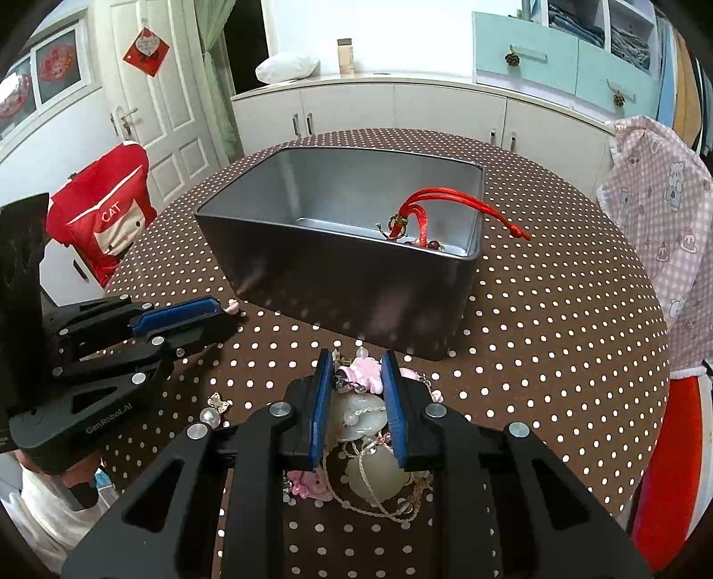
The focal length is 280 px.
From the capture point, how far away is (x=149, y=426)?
0.112 m

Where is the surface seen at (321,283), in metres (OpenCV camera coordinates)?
(-0.015, -0.003, 0.122)

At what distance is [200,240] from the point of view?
0.742ft

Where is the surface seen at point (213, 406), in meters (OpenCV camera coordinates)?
(-0.075, 0.061, 0.122)

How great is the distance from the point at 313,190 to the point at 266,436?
0.178m

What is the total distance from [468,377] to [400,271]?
6.9 centimetres

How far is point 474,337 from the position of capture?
139mm

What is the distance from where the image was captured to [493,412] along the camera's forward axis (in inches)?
4.37

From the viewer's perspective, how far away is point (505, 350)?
0.428ft

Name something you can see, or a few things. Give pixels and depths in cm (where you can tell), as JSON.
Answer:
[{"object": "pink charm", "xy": [363, 374], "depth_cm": 11.7}, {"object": "red cord bracelet", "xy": [423, 226]}, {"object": "red chair cover", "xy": [106, 214]}]

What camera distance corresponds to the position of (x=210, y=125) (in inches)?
67.27

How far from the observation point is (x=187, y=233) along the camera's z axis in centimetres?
23.9

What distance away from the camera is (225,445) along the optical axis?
62 mm

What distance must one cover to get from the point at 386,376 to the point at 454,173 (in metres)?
0.121

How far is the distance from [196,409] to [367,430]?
0.305ft

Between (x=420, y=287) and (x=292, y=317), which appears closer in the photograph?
(x=420, y=287)
